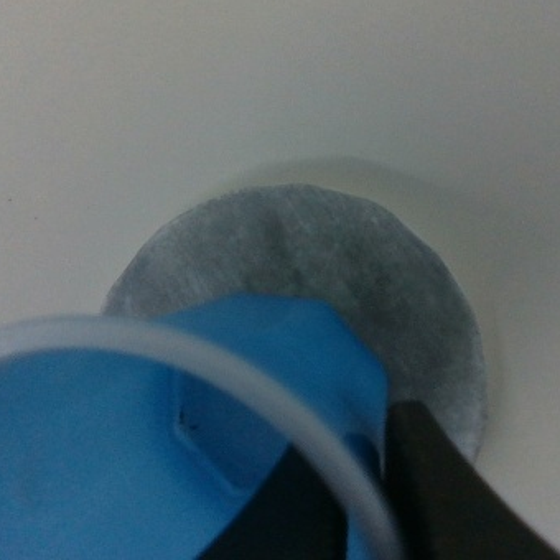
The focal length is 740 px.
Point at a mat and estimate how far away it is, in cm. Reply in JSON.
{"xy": [290, 264], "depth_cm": 17.0}
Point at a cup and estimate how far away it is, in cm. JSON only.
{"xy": [111, 445], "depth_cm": 16.2}
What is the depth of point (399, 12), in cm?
17.3
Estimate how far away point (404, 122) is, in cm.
17.1
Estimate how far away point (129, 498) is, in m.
0.160
